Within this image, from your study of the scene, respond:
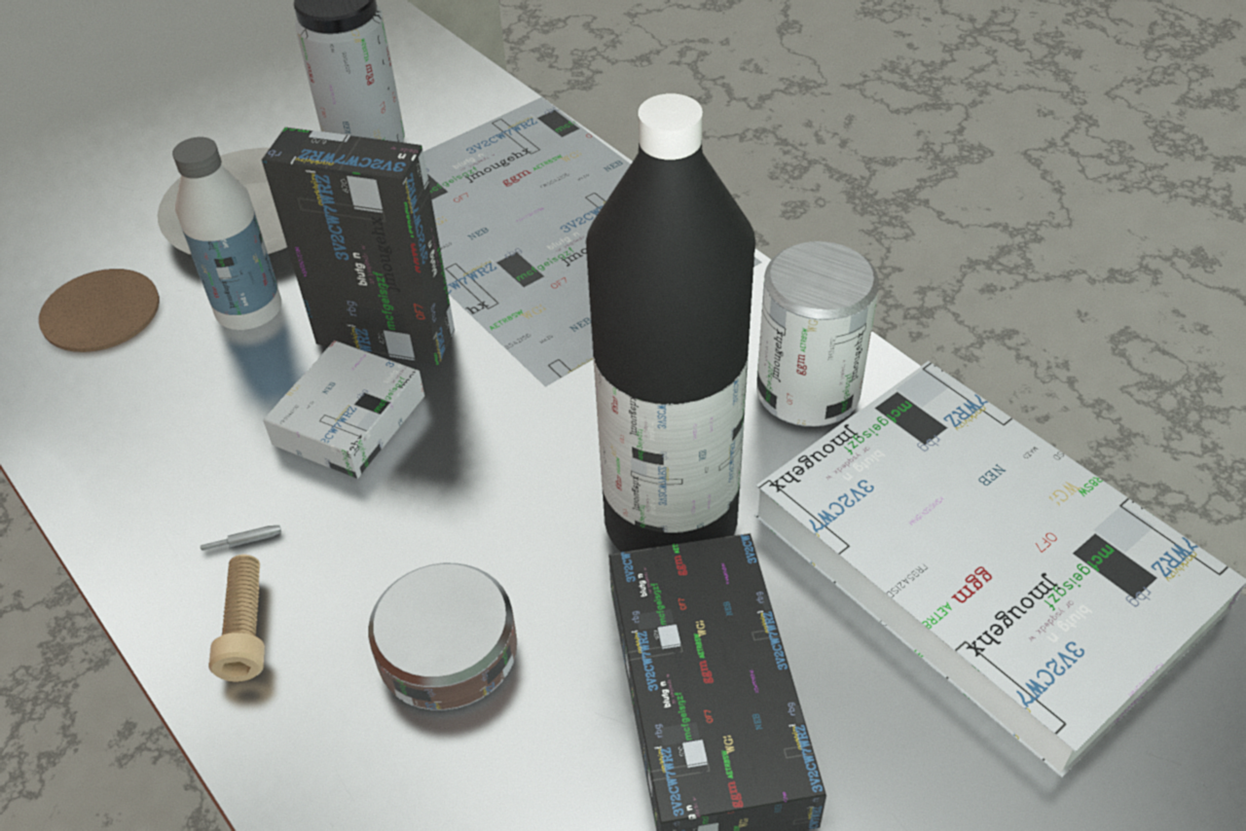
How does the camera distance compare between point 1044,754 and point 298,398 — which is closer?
point 1044,754

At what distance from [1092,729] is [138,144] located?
0.91 meters

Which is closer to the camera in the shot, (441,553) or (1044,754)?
(1044,754)

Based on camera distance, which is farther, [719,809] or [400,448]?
[400,448]

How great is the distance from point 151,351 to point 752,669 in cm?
52.3

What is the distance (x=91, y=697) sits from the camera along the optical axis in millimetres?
1809

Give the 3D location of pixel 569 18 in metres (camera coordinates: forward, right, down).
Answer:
(2.998, -0.126, -0.946)

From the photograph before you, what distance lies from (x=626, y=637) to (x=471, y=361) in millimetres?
289

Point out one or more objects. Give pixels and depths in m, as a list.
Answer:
- book [999,560]: 0.754 m

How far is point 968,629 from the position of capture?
723mm

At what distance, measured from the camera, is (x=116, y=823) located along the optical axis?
1.68m

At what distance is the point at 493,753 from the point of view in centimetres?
71.5

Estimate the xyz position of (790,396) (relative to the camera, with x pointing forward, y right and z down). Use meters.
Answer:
(0.850, 0.113, -0.013)

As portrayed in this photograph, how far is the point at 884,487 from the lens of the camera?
79.4 cm

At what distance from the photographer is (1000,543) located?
0.76 m

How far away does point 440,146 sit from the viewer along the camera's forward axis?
110.2 cm

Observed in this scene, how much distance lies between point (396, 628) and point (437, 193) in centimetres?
45.1

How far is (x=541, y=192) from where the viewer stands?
1.05 m
